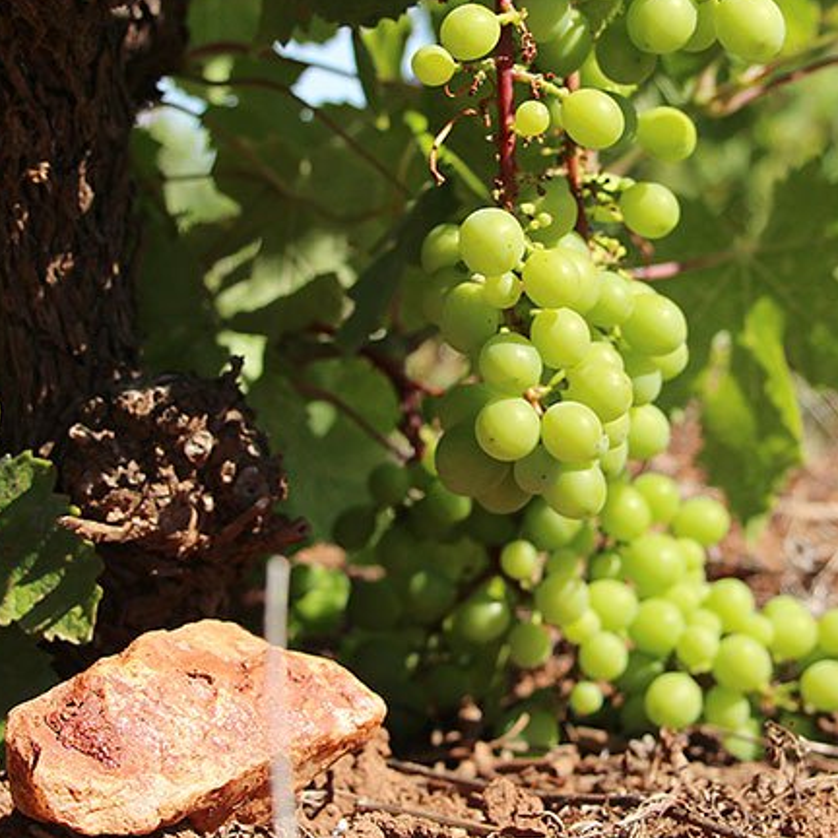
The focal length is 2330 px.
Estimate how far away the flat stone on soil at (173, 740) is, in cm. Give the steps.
Opposite edges: (12, 805), (337, 663)
Physical span: about 7.1 cm
Span in the image = sqrt((337 - 12)^2 + (805 - 663)^2) = 355 px
Distance from the camera = focal length * physical span / span in the image = 2330 * 7.1 / 355 = 46.6 cm
